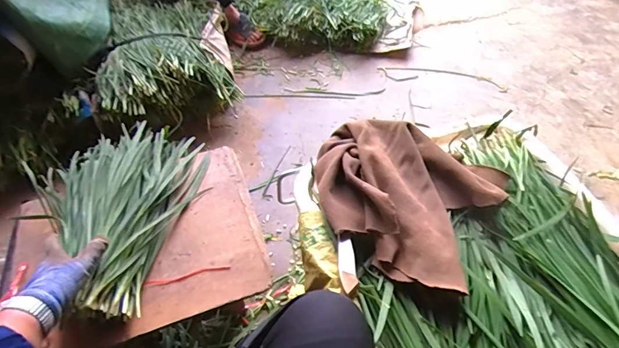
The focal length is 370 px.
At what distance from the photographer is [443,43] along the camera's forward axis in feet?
4.989

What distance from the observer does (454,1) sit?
69.08 inches

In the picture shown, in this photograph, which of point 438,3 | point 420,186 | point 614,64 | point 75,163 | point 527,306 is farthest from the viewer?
point 438,3

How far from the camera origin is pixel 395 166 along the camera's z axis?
64.7 centimetres

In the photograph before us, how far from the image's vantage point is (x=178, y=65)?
106.8 cm

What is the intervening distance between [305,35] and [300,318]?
1.250 meters

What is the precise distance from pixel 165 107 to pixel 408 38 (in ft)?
3.280

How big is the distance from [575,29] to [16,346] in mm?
2057

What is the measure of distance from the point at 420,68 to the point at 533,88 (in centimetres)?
40.8

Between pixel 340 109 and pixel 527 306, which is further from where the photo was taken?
pixel 340 109

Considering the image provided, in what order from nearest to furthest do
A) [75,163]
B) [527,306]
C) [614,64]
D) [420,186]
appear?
[527,306], [420,186], [75,163], [614,64]

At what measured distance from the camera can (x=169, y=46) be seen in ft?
3.646

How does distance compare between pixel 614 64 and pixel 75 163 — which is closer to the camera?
pixel 75 163

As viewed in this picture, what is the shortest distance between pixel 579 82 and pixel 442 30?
551 mm

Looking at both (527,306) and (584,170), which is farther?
(584,170)

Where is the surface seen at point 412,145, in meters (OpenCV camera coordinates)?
(0.177, -0.050, 0.648)

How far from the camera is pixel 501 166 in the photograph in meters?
0.663

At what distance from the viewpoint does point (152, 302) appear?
62.8 cm

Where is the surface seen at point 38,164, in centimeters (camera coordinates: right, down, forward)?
(-78.6, -2.6, 108.6)

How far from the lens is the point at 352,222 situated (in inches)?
22.68

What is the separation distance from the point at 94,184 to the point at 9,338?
350mm

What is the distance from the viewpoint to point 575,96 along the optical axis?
4.398 feet

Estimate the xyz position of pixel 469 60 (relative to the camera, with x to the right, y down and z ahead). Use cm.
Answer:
(62.1, -44.3, 145.8)
